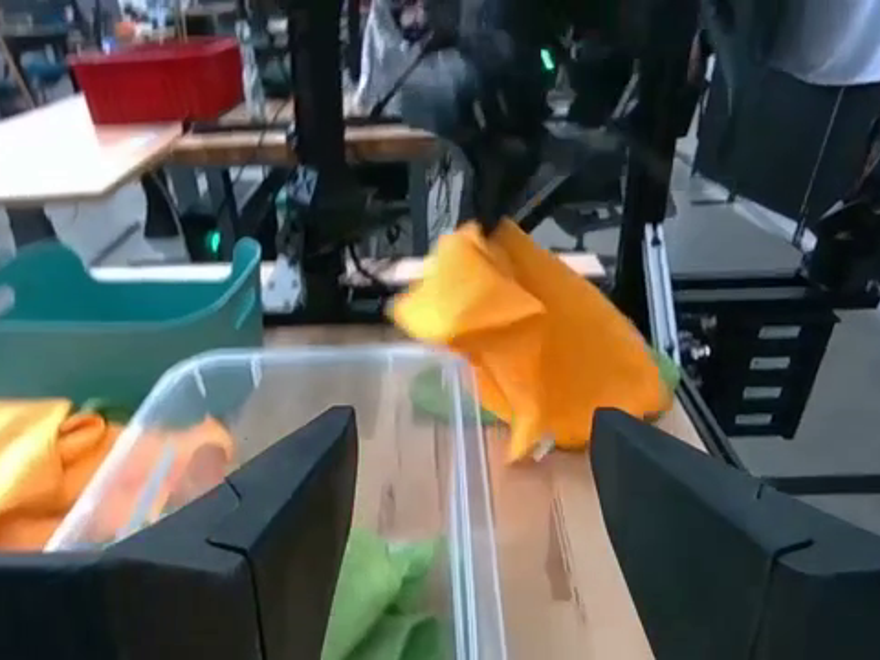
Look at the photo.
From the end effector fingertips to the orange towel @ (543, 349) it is 41.0 cm.
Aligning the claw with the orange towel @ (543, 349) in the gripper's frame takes 8.8 cm to the right and 13.0 cm down.
